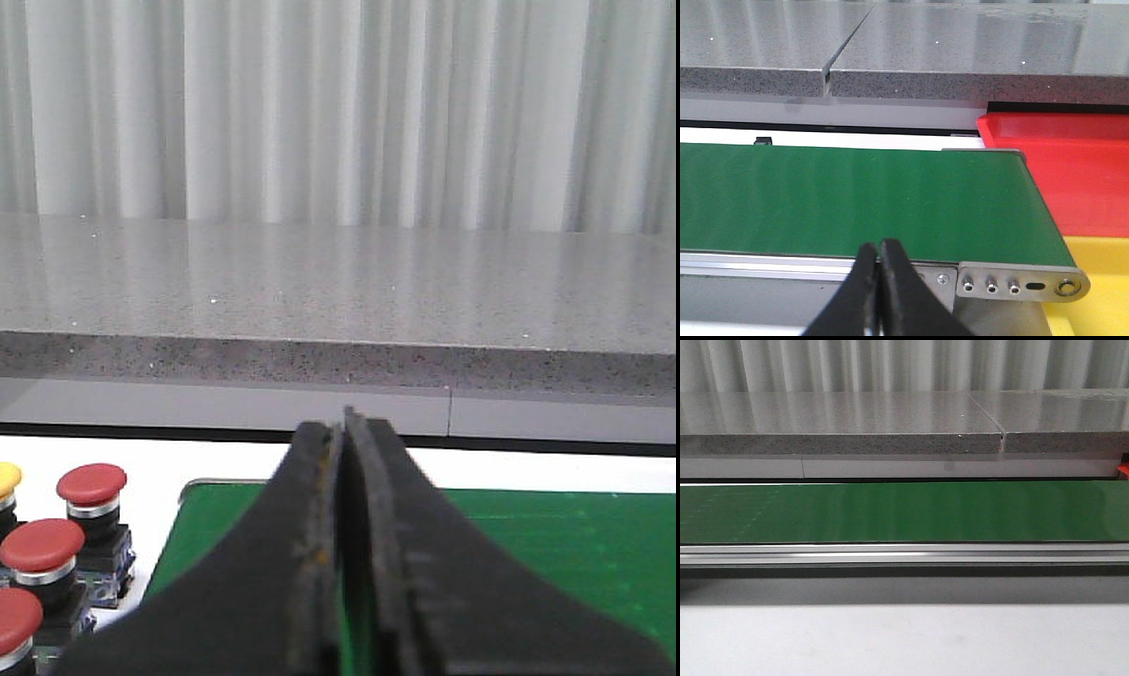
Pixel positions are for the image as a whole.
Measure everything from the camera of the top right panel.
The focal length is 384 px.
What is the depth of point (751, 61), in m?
0.548
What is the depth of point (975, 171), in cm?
34.0
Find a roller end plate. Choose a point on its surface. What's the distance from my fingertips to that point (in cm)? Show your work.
Where the fingertips would meet: at (886, 272), depth ≈ 11.7 cm
Roller end plate: at (1019, 280), depth ≈ 24.2 cm
Ahead = object depth − fingertip depth = 24.2 − 11.7 = 12.5 cm
Right of the fingertips ≈ 8.6 cm
Down from the fingertips ≈ 3.9 cm
Distance = √(ahead² + right² + down²) = √(12.5² + 8.6² + 3.9²) = 15.7 cm
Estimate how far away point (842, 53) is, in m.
0.582
